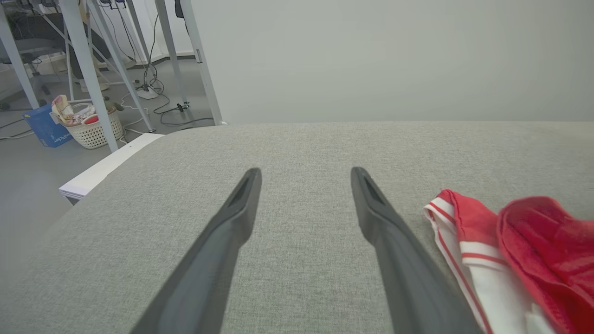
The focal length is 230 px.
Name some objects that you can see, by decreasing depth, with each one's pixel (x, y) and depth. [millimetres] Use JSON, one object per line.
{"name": "white power strip", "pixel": [151, 93], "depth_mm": 1740}
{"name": "blue box", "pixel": [46, 127], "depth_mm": 1168}
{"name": "white woven basket", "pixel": [91, 136], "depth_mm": 1119}
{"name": "red and white cloth", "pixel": [465, 229], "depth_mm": 169}

